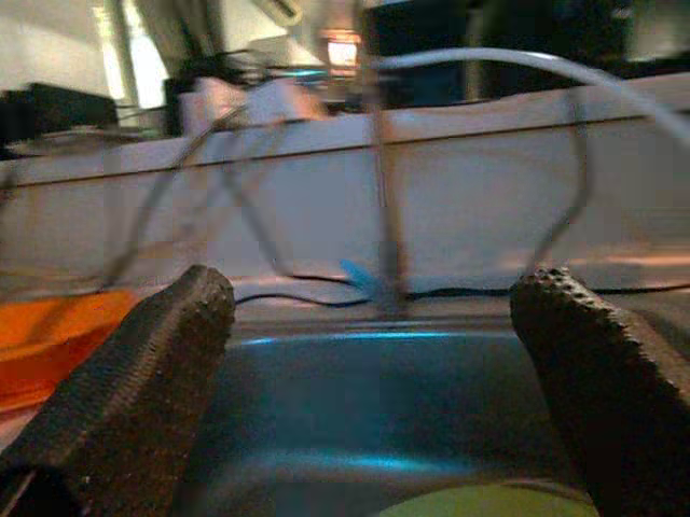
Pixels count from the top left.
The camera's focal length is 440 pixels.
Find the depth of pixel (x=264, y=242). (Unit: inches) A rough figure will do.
Around 22 in
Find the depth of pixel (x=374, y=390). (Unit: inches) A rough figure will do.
Around 19 in
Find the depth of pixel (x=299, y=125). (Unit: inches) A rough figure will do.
Around 20 in
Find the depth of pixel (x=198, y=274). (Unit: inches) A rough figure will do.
Around 4 in
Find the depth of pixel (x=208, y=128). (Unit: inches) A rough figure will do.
Around 21 in
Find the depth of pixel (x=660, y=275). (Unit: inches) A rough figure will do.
Around 19 in
